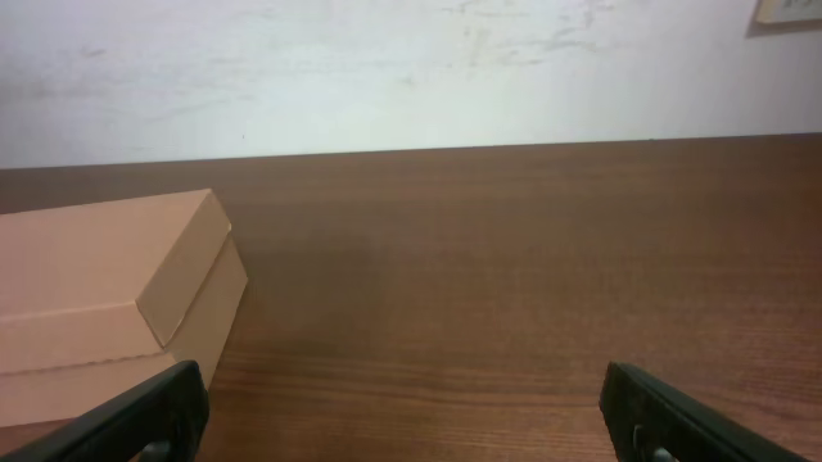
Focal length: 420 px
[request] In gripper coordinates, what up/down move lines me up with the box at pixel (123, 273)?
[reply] Go 0.058 m down.
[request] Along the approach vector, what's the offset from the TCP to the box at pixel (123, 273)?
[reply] Something like 0.145 m.
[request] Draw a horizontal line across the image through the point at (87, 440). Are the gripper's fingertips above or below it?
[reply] The gripper's fingertips appear above the point at (87, 440) in the image.
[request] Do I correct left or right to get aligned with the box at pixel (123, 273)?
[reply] The answer is left.
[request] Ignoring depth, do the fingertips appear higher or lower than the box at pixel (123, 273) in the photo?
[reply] In the photo, the fingertips appear lower than the box at pixel (123, 273).
